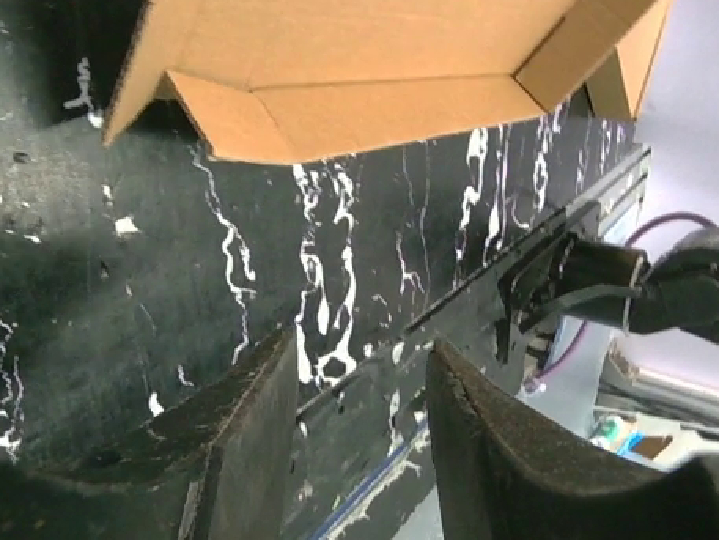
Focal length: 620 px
Cutting the print down the middle and keeping only the right piece, would you still have most of the box located at (617,85)?
Answer: Yes
If the robot turns its camera a little to the right, does the box located at (617,85) move toward the middle of the view?
Answer: Yes
